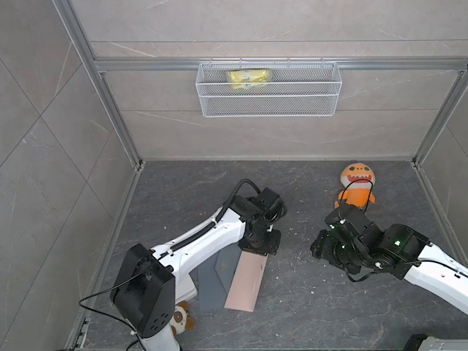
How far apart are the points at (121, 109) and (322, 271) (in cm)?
91.1
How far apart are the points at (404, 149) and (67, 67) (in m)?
1.233
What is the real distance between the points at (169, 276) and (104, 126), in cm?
80.2
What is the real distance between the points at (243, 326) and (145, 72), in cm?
84.3
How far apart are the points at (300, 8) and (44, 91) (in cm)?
71.5
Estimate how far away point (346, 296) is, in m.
0.877
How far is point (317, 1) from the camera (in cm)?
81.0
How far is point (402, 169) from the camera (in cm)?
121.4
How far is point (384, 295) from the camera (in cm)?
88.0
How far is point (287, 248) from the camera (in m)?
0.978
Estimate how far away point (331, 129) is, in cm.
116.6
